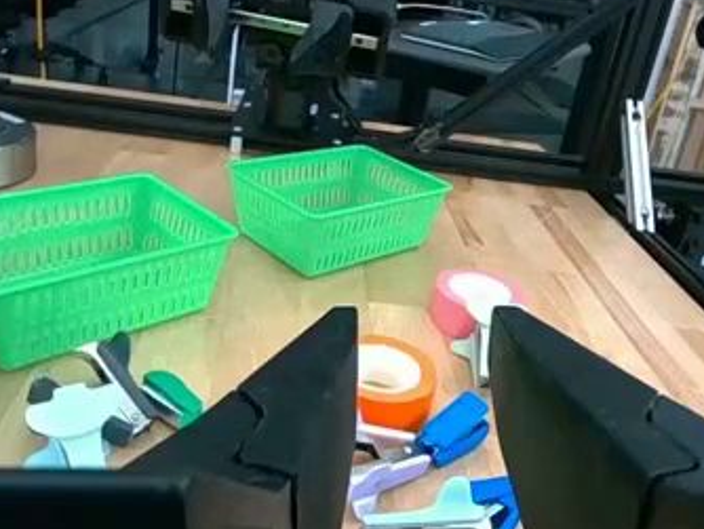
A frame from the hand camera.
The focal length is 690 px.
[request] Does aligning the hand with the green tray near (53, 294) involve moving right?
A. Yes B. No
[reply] B
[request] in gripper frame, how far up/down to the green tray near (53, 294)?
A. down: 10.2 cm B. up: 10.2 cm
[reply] A
